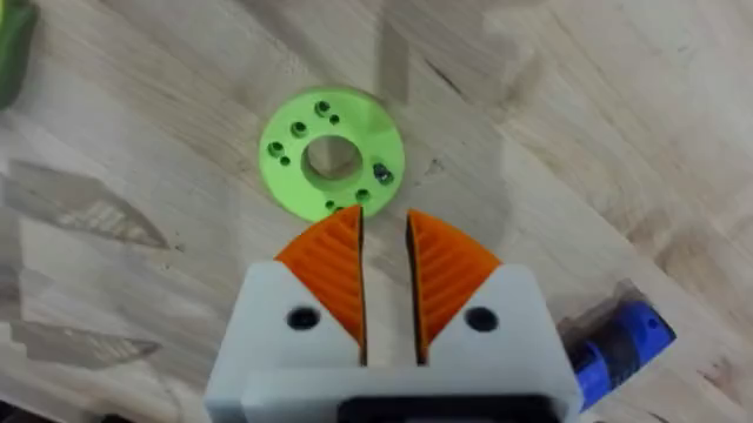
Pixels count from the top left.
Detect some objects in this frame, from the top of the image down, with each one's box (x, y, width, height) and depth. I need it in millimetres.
1. green object: [259, 87, 146, 134], 250 mm
2. blue tool: [568, 301, 107, 109], 321 mm

